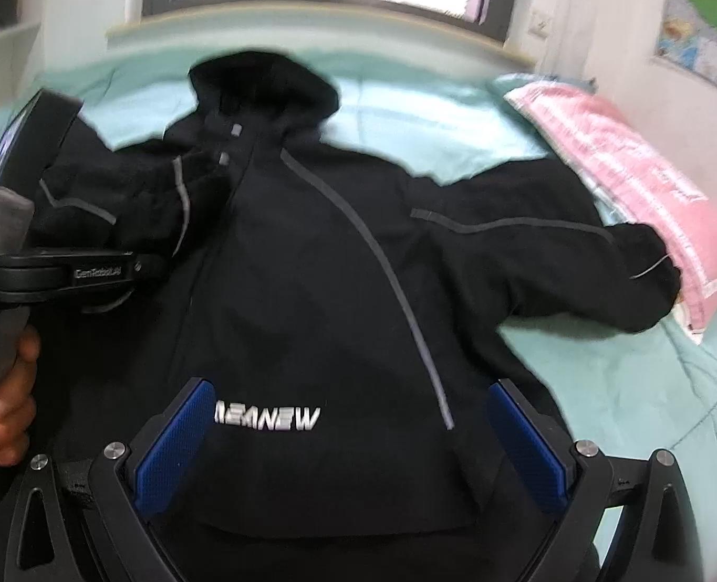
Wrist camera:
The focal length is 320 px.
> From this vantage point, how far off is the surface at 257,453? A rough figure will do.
The camera is 142 millimeters from the surface at 257,453.
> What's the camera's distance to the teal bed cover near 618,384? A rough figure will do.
It's about 200 millimeters away.
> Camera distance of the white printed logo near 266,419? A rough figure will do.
Close to 158 millimeters.
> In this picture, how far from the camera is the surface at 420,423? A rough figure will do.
Its depth is about 168 millimeters.
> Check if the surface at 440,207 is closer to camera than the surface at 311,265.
No
